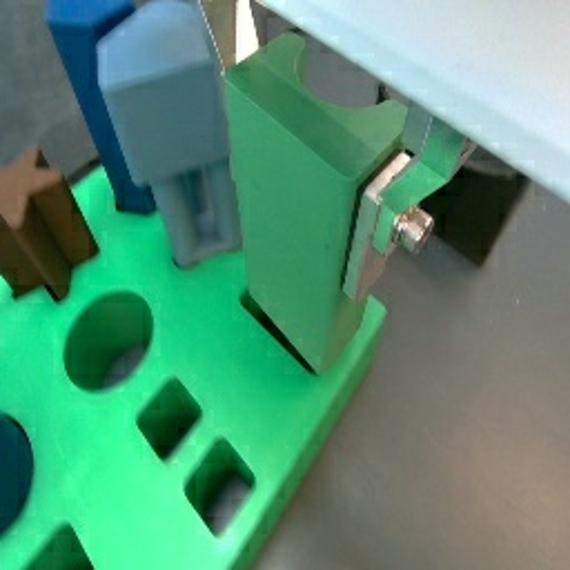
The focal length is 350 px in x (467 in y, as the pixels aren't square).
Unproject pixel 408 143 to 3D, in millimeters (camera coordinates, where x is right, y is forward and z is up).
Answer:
(36, 95, 30)

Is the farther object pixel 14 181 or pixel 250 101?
pixel 14 181

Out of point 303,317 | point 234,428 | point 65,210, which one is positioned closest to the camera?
point 303,317

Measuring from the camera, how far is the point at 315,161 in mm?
106

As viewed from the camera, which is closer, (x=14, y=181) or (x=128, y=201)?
(x=14, y=181)

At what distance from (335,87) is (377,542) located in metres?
0.360

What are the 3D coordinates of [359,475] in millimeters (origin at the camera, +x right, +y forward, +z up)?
(50, 215, -87)

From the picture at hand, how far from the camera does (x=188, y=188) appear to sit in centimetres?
20.6

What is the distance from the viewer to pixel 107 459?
174 millimetres

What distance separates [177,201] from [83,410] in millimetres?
99

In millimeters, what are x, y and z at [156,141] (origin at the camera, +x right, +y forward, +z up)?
(-57, 163, 52)

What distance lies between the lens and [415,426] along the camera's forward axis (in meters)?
0.228

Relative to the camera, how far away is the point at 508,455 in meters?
0.218

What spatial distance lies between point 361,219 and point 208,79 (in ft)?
0.299

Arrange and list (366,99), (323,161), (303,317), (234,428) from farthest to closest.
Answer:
(366,99)
(234,428)
(303,317)
(323,161)

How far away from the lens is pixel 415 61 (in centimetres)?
6.2

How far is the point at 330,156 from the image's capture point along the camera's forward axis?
0.341ft

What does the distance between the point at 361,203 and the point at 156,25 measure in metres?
0.131

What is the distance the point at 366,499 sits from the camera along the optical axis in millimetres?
209

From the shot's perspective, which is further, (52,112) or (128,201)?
(52,112)

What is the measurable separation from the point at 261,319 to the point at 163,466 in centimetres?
10.4

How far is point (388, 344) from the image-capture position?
0.841ft

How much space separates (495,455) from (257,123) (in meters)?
0.213
